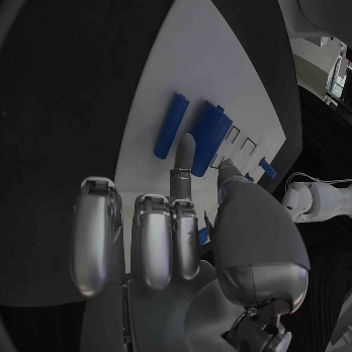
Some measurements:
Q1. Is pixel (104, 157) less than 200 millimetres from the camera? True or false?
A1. True

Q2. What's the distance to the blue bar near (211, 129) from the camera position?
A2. Approx. 120 millimetres

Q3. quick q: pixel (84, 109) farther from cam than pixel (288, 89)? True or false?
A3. False

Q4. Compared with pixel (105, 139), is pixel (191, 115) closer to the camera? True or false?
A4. False

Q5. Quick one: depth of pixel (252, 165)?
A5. Approx. 258 millimetres

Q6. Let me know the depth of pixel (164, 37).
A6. Approx. 83 millimetres

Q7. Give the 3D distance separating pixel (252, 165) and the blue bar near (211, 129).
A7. Approx. 189 millimetres

